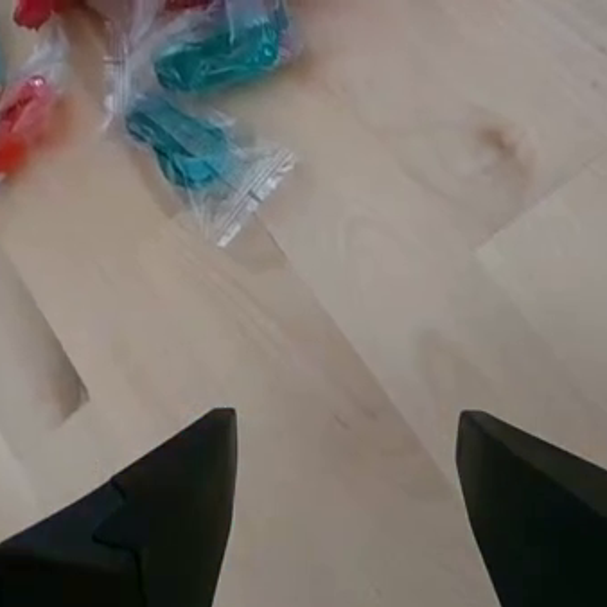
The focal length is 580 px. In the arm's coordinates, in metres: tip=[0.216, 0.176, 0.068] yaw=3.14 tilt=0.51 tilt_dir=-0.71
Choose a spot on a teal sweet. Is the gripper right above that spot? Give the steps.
Teal sweet: at (191, 144)
Going straight down, the gripper lands at: (426, 379)
Offset right in the picture ≈ -0.079 m
Offset up in the picture ≈ 0.079 m
Picture right, in the arm's axes = (cos(yaw), sin(yaw)) = (cos(3.14), sin(3.14)) = (-1.000, 0.002)
Picture up, in the arm's axes = (-sin(yaw), cos(yaw)) = (-0.002, -1.000)
Move = offset right · picture right + offset up · picture up = -0.079 · (-1.000, 0.002) + 0.079 · (-0.002, -1.000) = (0.079, -0.079) m
New position = tip + move = (0.216, 0.176) + (0.079, -0.079) = (0.295, 0.097) m
Length of the move = √(0.079² + (-0.079)²) = 0.112 m
Lined up (within 0.02 m)? 0.112 ≥ 0.02, so no
